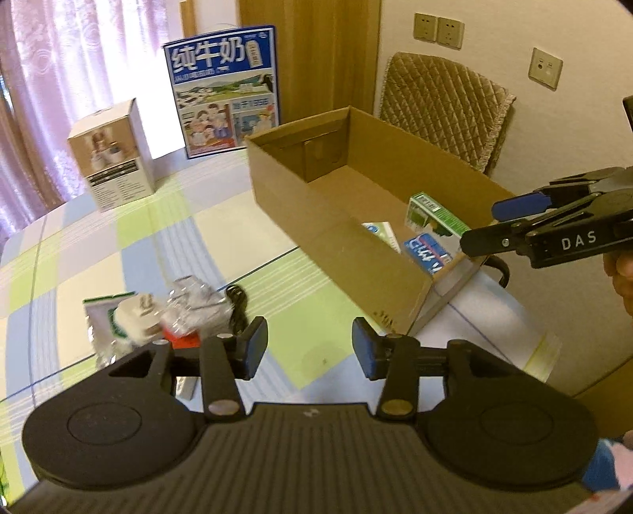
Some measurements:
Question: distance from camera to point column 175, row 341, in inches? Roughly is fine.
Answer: Roughly 11 inches

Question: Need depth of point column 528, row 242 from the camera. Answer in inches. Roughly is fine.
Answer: Roughly 5 inches

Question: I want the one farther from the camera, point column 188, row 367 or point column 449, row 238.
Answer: Point column 449, row 238

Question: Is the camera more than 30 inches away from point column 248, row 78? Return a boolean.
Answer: False

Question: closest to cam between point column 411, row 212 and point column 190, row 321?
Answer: Point column 190, row 321

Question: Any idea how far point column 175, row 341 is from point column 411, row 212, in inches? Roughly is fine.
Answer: Roughly 15 inches

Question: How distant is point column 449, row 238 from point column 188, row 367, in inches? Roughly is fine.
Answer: Roughly 15 inches

